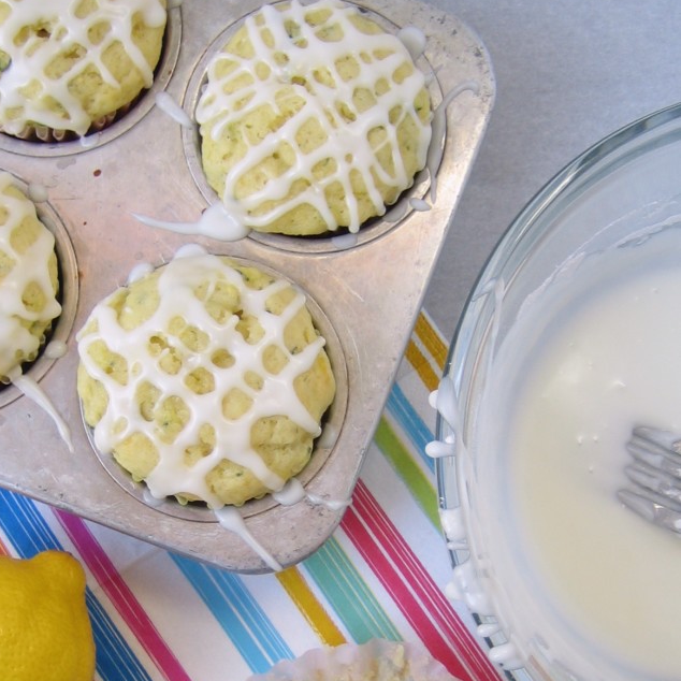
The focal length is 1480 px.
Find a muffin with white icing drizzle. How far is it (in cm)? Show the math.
Pixel: (205, 379)
Edge pixels: (104, 300), (308, 458)
Apparent size = sqrt((308 - 104)^2 + (458 - 300)^2) = 258 px
Actual size: about 6.6 cm
Depth = focal length * actual size / apparent size = 1480 * 6.6 / 258 = 37.9 cm
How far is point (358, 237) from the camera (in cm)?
39.2
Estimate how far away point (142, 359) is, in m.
0.377
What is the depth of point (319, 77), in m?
0.381
